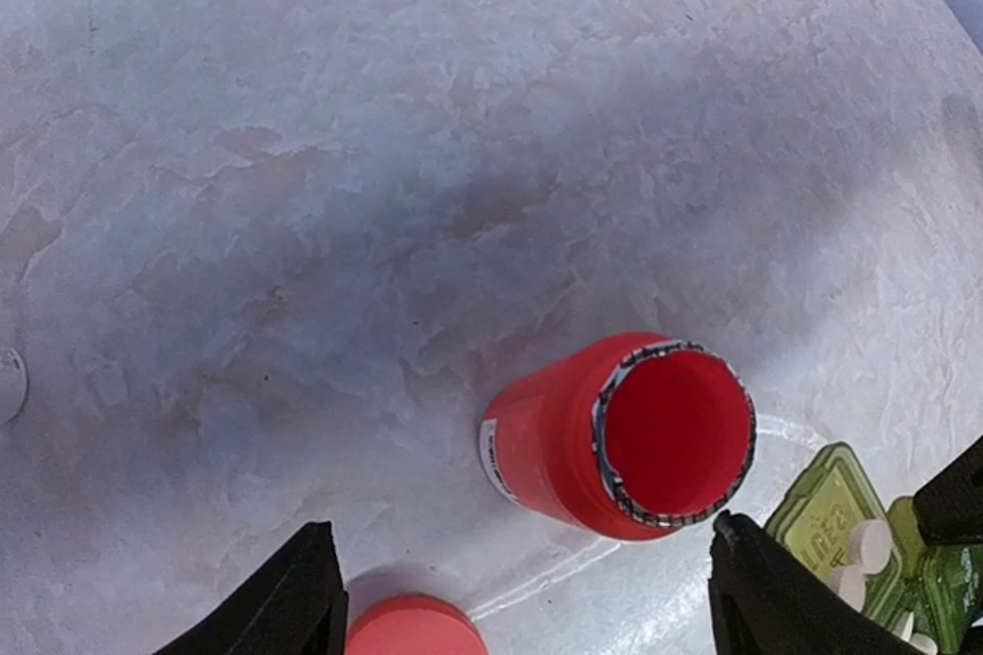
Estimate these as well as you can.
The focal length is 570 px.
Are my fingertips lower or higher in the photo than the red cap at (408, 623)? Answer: higher
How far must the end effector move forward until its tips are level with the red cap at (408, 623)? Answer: 32 millimetres
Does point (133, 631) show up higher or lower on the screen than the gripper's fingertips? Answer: lower
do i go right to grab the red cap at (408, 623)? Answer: no
